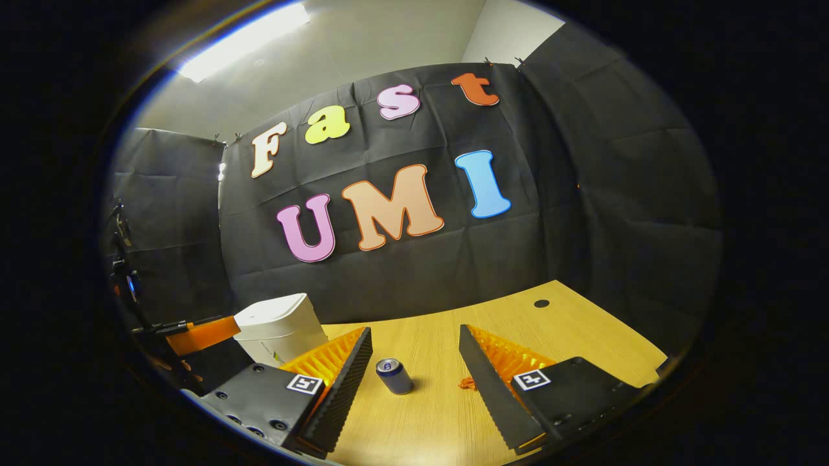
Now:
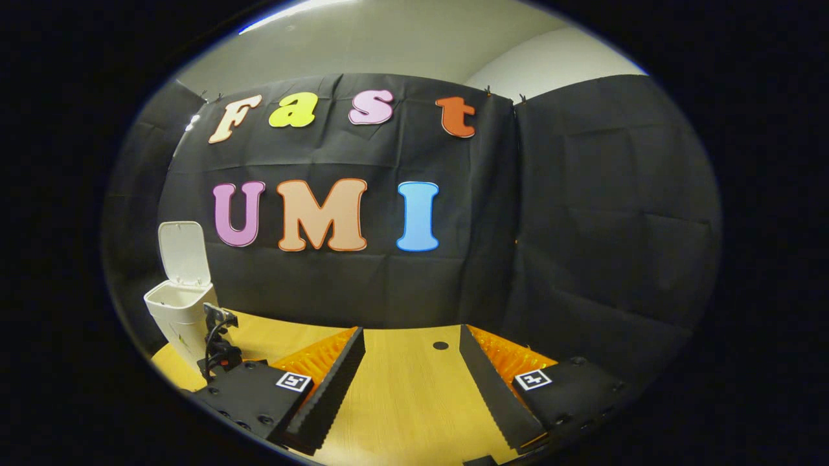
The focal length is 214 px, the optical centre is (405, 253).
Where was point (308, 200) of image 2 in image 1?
[376, 196]
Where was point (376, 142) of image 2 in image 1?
[418, 129]
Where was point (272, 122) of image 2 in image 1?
[310, 140]
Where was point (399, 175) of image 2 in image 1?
[451, 151]
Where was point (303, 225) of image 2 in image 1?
[378, 221]
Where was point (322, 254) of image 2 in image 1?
[403, 243]
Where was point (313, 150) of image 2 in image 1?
[363, 152]
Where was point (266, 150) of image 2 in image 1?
[317, 165]
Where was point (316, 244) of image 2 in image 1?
[396, 236]
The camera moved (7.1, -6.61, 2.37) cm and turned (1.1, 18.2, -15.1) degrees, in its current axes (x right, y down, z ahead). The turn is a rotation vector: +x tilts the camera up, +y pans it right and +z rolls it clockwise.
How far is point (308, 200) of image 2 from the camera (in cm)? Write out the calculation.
Same point in image 1: (376, 196)
Lens distortion: too large to triangulate
Depth by eye: about 68.7 cm
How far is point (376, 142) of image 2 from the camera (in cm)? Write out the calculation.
Same point in image 1: (418, 129)
Lens distortion: too large to triangulate
Depth by eye: about 68.7 cm
